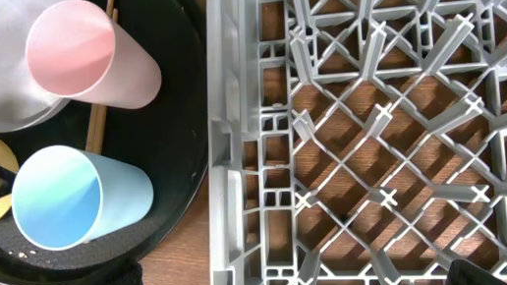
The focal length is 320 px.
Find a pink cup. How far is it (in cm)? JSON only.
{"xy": [90, 65], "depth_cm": 29.1}
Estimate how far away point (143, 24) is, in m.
0.328
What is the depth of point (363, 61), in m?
0.249
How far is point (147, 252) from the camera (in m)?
0.292
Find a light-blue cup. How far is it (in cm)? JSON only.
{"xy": [82, 193], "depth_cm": 29.0}
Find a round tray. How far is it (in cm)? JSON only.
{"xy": [155, 135], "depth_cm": 31.7}
